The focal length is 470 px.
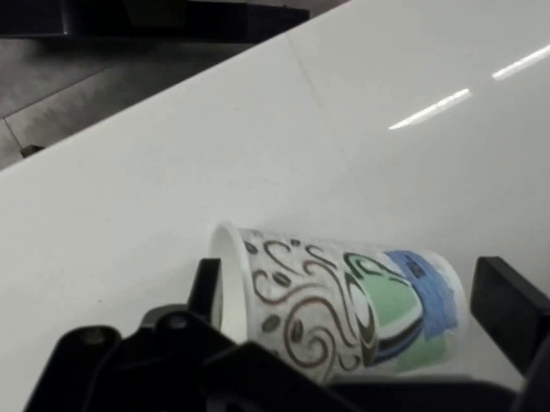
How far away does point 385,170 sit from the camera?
0.915 ft

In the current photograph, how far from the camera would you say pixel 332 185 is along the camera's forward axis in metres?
0.273

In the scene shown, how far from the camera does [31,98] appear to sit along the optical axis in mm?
1086

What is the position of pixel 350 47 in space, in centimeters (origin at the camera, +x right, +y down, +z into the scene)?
(4.3, -9.0, 27.0)

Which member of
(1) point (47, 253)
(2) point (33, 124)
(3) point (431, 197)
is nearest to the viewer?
(1) point (47, 253)

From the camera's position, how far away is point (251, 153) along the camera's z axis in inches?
10.34

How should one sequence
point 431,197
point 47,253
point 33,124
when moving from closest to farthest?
point 47,253, point 431,197, point 33,124

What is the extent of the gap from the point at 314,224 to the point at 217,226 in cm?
5.6

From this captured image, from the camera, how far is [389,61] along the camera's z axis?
0.276 metres

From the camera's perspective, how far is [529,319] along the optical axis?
0.423 feet

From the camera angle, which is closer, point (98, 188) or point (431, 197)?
point (98, 188)

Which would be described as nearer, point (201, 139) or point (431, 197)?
point (201, 139)

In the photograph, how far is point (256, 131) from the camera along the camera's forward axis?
262 mm

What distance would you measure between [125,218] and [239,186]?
0.065 metres

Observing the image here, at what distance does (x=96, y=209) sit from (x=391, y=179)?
0.551 feet

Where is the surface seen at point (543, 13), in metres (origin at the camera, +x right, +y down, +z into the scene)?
(0.163, -0.117, 0.293)

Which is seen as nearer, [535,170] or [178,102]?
[178,102]

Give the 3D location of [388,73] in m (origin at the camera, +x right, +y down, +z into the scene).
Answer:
(0.066, -0.077, 0.276)

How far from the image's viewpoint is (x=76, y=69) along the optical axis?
1.102 meters

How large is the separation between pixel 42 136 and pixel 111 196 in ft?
3.192

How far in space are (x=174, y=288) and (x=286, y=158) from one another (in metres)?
0.096

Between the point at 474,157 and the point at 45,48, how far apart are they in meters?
1.089

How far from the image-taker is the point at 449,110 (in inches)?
11.21
